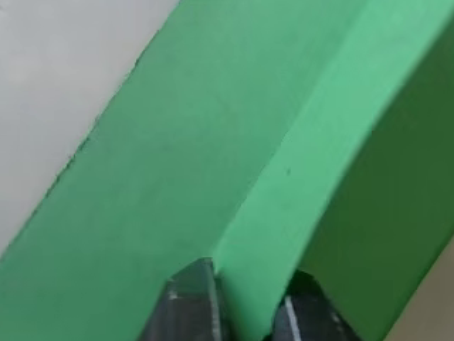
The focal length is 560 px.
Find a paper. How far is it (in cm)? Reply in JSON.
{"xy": [220, 152], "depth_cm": 11.3}
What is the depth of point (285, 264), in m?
0.083
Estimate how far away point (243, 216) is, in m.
0.105
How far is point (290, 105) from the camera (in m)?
0.113
